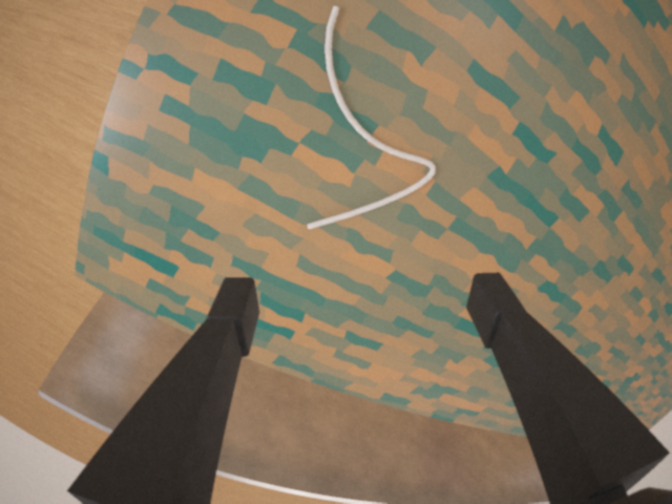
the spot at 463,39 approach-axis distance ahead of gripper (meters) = 0.25
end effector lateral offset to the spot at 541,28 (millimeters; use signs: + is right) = +203
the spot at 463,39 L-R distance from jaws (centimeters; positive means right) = +11
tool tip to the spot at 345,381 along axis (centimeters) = 26
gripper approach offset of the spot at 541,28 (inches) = 10
